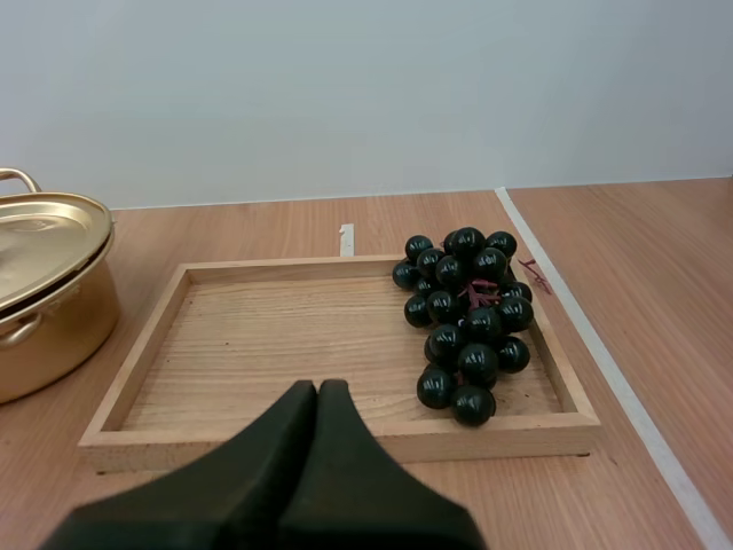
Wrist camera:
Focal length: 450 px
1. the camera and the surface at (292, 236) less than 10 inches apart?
no
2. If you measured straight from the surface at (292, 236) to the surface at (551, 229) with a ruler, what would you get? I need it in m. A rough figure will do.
about 0.24 meters
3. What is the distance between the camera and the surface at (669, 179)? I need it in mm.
about 476 millimeters
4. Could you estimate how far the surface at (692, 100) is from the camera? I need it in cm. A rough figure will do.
about 43 centimeters
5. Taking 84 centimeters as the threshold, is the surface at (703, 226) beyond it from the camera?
no
